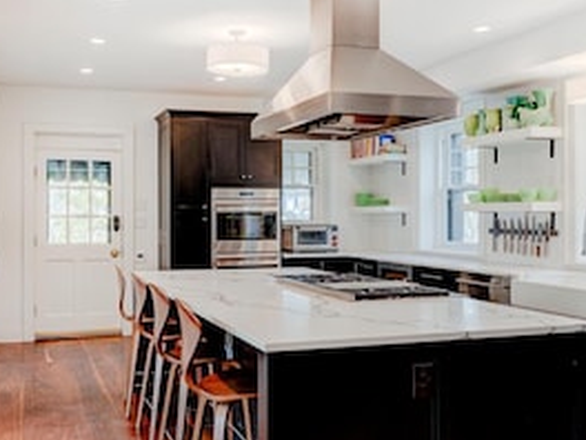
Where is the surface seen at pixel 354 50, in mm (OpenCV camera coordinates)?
(304, -875, 3553)

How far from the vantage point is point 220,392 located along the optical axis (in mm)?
2676

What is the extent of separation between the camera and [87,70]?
6194mm

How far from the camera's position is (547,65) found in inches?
198

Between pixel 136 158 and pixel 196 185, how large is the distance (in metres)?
0.88

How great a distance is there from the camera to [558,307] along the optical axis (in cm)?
455

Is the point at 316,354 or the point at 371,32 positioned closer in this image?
the point at 316,354

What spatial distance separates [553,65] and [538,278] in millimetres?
1525

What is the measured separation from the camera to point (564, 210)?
17.3 ft

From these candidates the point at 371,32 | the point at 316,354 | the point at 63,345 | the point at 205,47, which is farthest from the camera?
the point at 63,345

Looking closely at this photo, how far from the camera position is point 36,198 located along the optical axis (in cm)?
686

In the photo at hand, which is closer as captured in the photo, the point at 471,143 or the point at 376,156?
the point at 471,143

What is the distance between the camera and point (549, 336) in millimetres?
2701

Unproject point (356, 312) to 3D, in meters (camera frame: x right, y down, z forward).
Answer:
(0.26, 0.39, 2.92)

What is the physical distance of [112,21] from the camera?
4.65 metres

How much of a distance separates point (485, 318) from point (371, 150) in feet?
15.5

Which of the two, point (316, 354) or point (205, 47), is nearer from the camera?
point (316, 354)

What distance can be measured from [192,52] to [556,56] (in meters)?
2.76

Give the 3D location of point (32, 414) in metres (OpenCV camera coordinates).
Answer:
(-1.71, 1.27, 4.32)

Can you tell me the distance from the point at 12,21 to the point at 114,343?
11.2ft

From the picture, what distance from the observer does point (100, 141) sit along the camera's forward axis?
7.14m

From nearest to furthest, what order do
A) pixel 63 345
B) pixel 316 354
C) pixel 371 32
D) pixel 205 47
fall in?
1. pixel 316 354
2. pixel 371 32
3. pixel 205 47
4. pixel 63 345

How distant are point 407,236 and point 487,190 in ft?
4.83
